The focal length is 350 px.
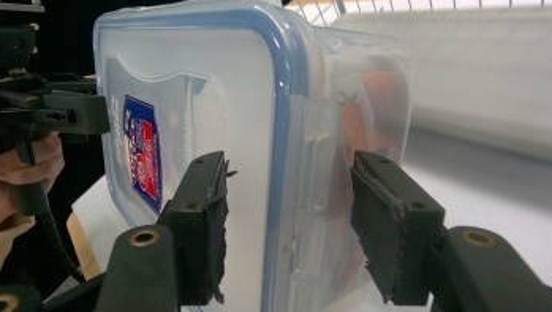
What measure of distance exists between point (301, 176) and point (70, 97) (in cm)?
17.8

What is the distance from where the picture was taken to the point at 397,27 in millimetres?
396

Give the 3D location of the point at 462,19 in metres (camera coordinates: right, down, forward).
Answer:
(0.186, -0.136, 0.351)

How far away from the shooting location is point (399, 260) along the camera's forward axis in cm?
7.2

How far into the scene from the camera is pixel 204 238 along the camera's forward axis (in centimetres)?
6.9

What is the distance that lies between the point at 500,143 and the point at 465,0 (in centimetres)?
21.4

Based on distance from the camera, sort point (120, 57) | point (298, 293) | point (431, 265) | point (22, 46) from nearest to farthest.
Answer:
point (431, 265), point (298, 293), point (120, 57), point (22, 46)

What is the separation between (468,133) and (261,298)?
0.777ft

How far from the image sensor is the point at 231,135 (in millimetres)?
105

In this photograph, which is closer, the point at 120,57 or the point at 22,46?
the point at 120,57

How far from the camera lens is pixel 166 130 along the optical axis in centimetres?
17.3

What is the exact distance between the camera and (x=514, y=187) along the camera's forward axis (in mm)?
236

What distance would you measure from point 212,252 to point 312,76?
1.77 inches

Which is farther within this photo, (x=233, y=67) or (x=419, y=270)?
(x=233, y=67)

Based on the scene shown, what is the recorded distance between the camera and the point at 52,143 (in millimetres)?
274

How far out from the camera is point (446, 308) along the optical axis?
66 millimetres

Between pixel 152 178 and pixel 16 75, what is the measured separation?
0.152 m

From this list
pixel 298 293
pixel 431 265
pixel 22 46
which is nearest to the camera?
pixel 431 265

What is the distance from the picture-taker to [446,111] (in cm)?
28.6

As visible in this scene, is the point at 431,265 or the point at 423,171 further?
the point at 423,171

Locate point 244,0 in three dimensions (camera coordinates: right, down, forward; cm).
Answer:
(-0.8, -4.1, 9.0)

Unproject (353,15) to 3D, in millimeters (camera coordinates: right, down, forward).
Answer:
(103, -189, 467)

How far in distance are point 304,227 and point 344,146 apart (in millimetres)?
24
